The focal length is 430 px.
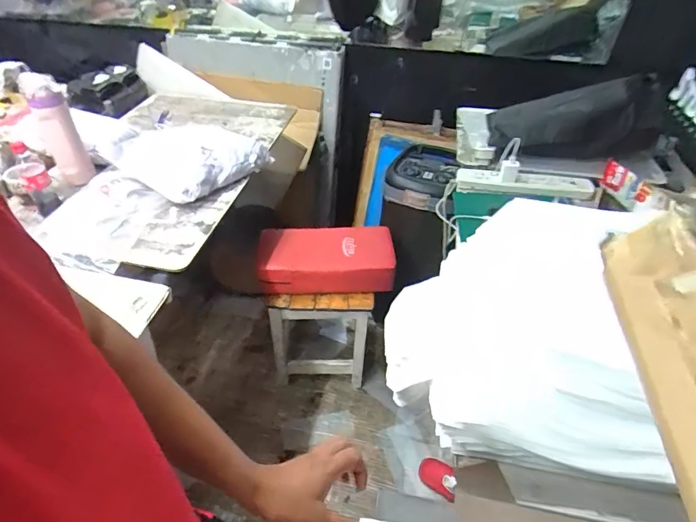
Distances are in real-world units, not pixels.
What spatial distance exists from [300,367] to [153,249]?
0.77 m

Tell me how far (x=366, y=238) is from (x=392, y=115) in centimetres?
79.1

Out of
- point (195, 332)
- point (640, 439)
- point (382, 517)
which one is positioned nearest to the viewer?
point (382, 517)

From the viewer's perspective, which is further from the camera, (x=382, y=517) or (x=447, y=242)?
(x=447, y=242)

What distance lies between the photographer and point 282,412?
1442 mm

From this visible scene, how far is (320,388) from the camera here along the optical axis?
5.183ft

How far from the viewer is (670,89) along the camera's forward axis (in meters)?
1.51

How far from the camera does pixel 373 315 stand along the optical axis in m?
1.75

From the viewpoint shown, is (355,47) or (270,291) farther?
(355,47)

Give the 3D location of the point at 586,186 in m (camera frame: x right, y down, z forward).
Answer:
(0.596, -0.187, 1.120)

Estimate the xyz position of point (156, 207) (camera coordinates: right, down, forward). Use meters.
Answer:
(-0.464, -0.130, 1.025)

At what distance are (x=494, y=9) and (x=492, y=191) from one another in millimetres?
1680

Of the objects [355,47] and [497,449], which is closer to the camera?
[497,449]

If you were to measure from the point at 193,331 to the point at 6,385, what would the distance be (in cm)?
150.1

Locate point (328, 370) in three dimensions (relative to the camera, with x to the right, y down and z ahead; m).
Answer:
(-0.072, 0.388, 1.530)

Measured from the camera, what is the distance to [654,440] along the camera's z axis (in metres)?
0.55

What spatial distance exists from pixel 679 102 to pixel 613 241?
153.2 centimetres

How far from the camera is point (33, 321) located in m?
0.20

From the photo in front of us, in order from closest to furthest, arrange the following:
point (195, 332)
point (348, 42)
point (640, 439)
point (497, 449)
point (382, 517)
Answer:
1. point (382, 517)
2. point (640, 439)
3. point (497, 449)
4. point (195, 332)
5. point (348, 42)

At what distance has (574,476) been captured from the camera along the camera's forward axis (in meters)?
0.64

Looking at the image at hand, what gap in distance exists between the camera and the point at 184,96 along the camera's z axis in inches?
58.99

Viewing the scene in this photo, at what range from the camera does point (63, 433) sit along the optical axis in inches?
7.72

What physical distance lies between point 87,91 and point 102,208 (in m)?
0.69
